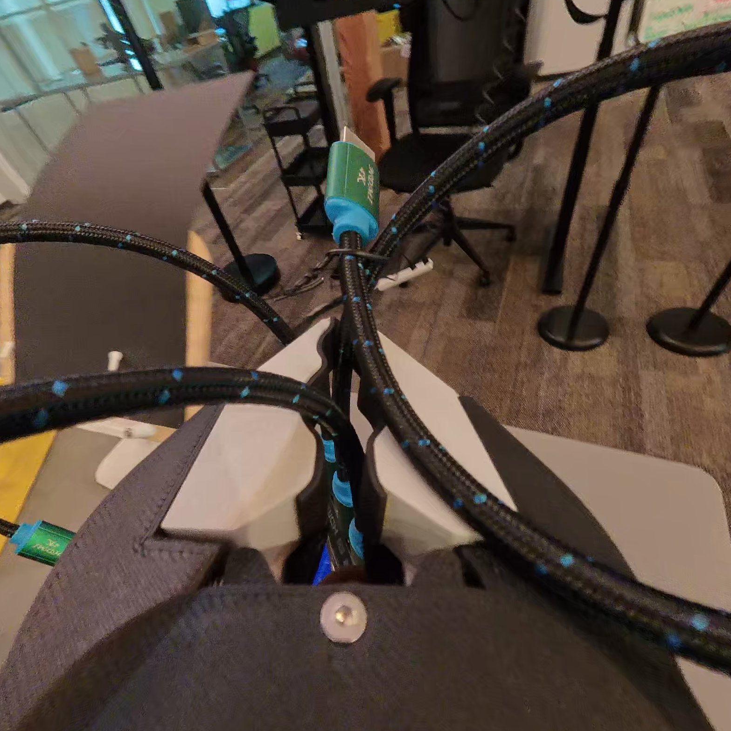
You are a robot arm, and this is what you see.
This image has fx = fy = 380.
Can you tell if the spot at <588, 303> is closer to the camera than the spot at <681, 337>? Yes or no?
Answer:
no
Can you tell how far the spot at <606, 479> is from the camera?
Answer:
About 0.46 m.
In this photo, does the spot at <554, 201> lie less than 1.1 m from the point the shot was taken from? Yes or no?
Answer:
no
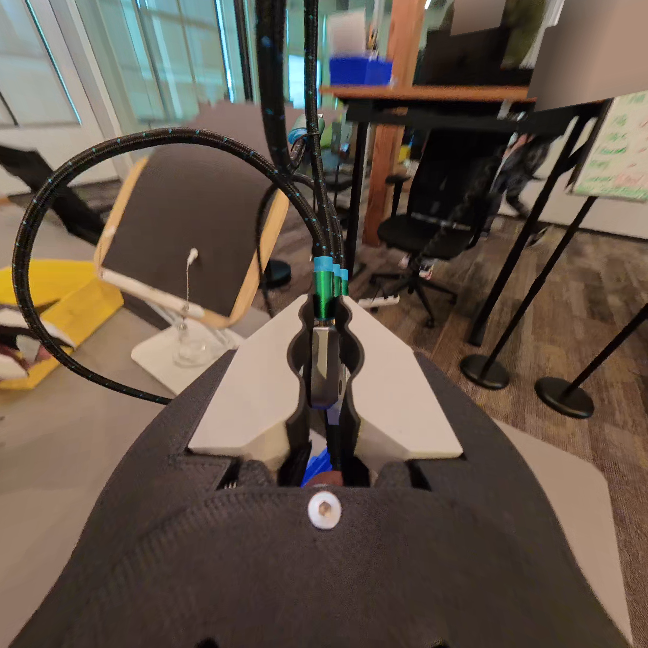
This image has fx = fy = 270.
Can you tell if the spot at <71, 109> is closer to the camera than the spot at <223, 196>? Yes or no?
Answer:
no
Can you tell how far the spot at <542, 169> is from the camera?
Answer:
About 3.07 m.
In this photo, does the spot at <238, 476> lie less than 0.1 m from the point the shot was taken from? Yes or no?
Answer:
yes
